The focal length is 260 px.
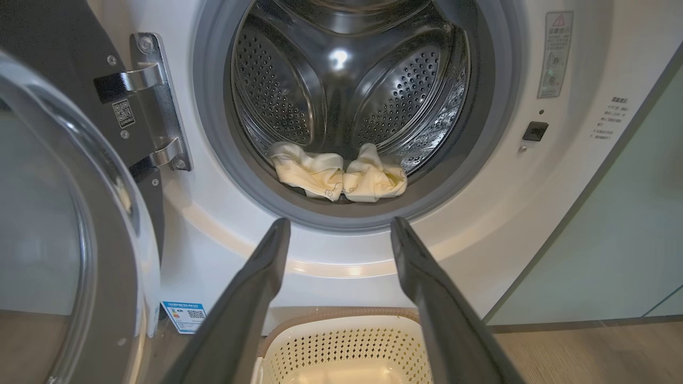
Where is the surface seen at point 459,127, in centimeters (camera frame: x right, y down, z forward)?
(14.9, -7.3, 32.2)

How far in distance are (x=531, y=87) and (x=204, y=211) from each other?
0.399m

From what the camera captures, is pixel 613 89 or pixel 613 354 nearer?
pixel 613 89

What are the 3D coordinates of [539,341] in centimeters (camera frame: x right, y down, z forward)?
(46.0, 35.8, 57.8)

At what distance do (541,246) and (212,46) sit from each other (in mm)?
486

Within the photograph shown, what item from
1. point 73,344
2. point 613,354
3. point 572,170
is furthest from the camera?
point 613,354

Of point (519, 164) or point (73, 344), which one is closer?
point (73, 344)

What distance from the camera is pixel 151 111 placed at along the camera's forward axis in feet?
0.791

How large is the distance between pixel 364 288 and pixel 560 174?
312 mm

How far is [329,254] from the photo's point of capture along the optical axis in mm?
396

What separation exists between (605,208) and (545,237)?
0.082 metres

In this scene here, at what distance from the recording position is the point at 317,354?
481 millimetres

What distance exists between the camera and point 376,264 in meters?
0.406

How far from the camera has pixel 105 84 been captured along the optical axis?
0.188 metres

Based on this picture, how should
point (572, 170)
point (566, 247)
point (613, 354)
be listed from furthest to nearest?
point (613, 354)
point (566, 247)
point (572, 170)

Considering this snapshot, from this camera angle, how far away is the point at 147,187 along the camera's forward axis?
25.2cm

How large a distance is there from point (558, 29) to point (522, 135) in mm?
106

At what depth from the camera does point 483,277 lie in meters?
0.413

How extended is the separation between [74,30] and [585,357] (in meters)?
0.964

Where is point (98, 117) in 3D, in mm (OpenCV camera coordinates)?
(-178, -52, 187)

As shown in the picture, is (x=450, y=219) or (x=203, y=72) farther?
(x=450, y=219)

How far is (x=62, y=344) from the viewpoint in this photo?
0.189 metres

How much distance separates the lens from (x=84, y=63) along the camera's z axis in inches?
6.68
